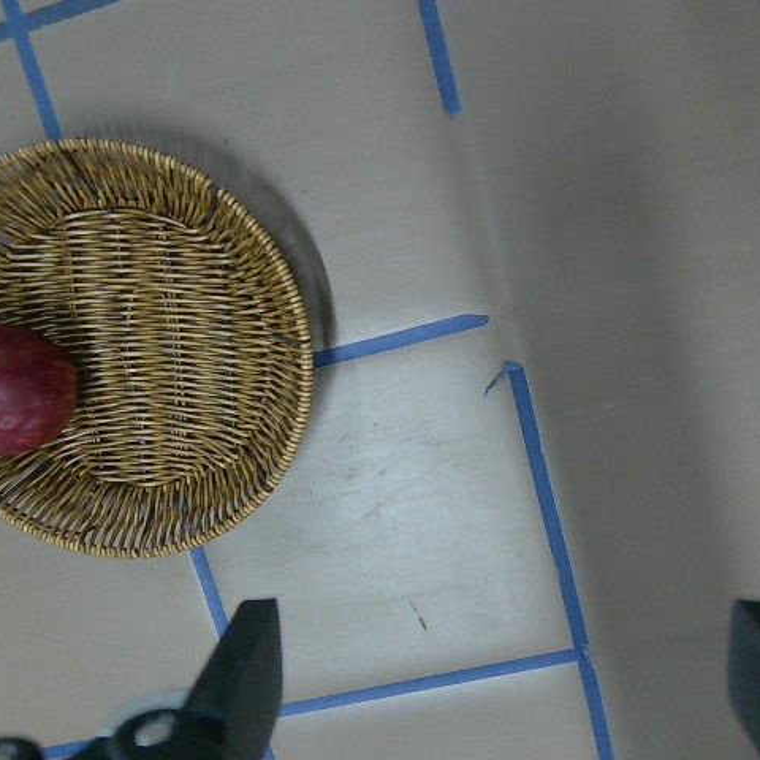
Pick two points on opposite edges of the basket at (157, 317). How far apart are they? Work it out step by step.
Actual size ≈ 25.3 cm
Opposite edges: (115, 141), (115, 556)
Size in pixels = 556 - 141 = 415 px
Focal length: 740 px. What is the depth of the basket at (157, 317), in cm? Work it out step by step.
Depth = focal length · actual size / size in pixels = 740 · 25.3 / 415 = 45.1 cm
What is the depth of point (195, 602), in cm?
51.3
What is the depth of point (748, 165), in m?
0.426
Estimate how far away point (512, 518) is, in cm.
48.4
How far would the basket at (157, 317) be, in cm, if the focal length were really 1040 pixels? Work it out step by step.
Depth = focal length · actual size / size in pixels = 1040 · 25.3 / 415 = 63.4 cm
